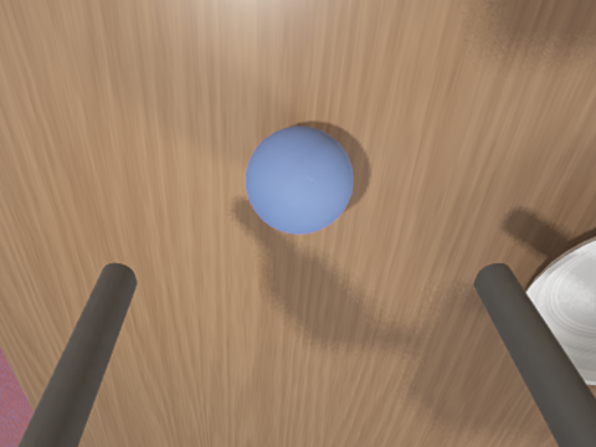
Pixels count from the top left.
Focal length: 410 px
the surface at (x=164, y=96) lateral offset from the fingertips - 2.4 inches left
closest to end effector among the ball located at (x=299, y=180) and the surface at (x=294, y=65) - the ball located at (x=299, y=180)
